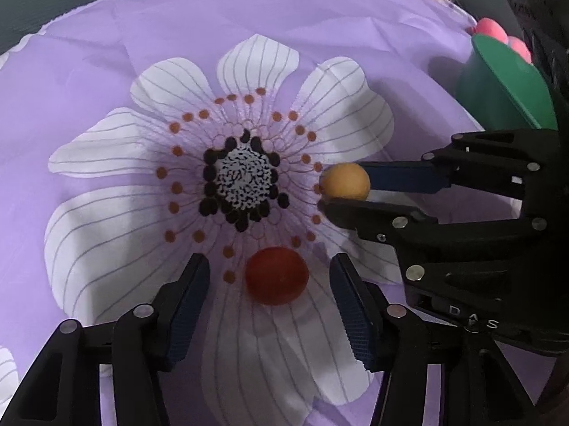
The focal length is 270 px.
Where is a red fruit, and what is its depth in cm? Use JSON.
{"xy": [277, 274], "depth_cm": 11.2}
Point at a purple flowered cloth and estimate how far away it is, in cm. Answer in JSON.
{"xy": [140, 55], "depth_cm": 19.5}
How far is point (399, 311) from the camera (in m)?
0.074
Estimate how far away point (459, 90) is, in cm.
21.3
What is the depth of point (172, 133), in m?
0.130
